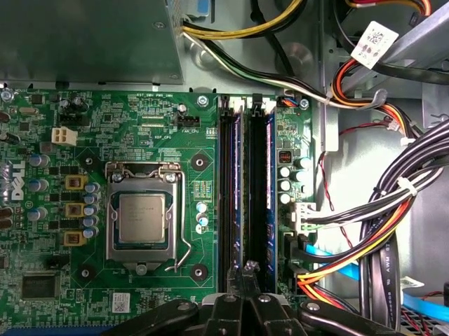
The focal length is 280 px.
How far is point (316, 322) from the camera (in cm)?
9.3
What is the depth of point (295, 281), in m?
0.18
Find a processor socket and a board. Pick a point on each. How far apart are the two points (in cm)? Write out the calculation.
Processor socket: pixel (141, 210), depth: about 18.3 cm
Board: pixel (130, 126), depth: about 19.2 cm
Gap across the image: about 5.8 cm
Depth gap = 19.2 - 18.3 = 0.9 cm
Total distance = sqrt(gap across the image^2 + depth gap^2) = sqrt(5.8^2 + 0.9^2) = 5.9 cm
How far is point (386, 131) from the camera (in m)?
0.22
